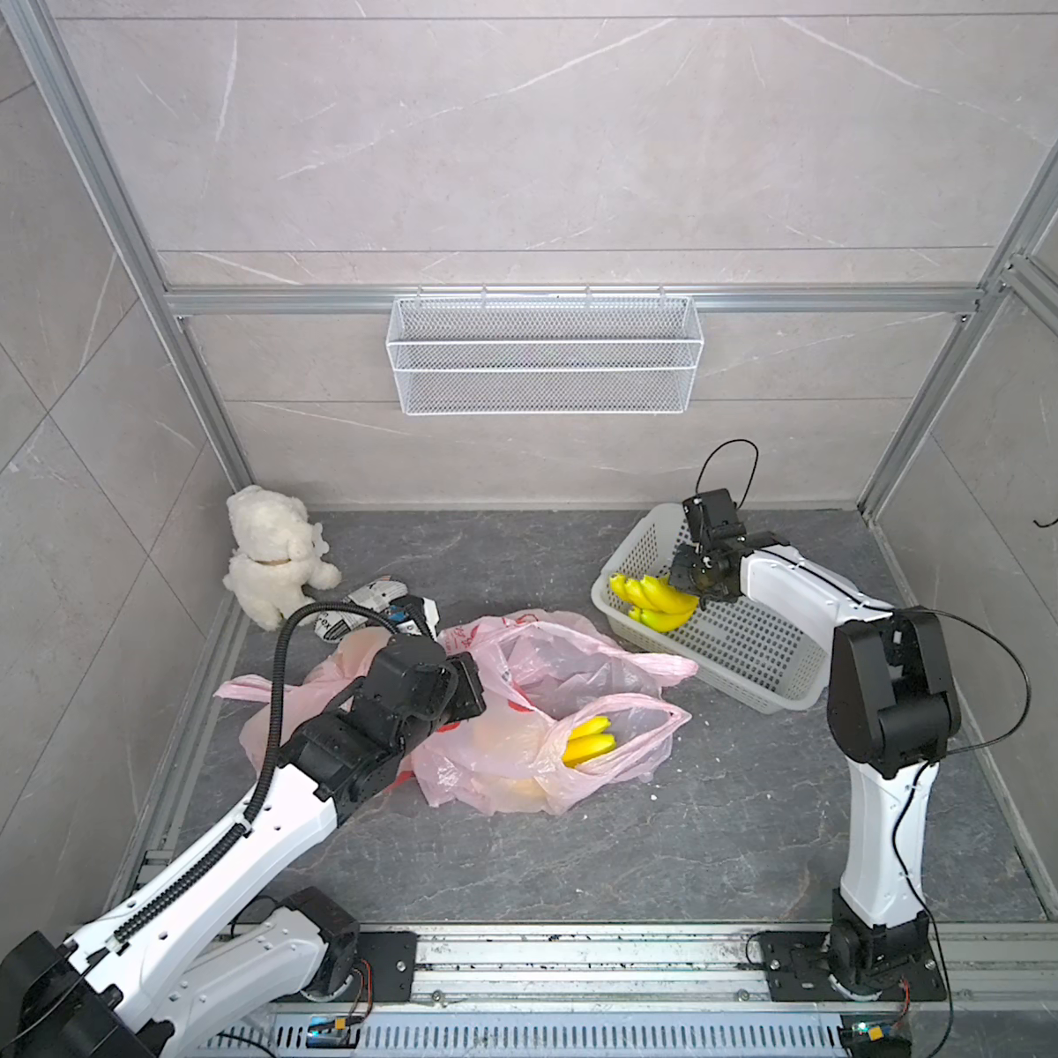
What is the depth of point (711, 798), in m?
0.882
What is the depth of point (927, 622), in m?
0.569
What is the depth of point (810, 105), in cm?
76.7
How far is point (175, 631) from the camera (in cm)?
101.6
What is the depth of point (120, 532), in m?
0.880
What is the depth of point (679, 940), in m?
0.780
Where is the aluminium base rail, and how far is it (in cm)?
(516, 990), 74.2 cm
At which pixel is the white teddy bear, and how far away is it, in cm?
(278, 566), 99.7 cm
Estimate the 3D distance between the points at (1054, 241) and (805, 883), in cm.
90.0
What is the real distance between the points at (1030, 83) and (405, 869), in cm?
121.6
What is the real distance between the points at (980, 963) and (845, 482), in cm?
79.6
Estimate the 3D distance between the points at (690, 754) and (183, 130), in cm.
104.2
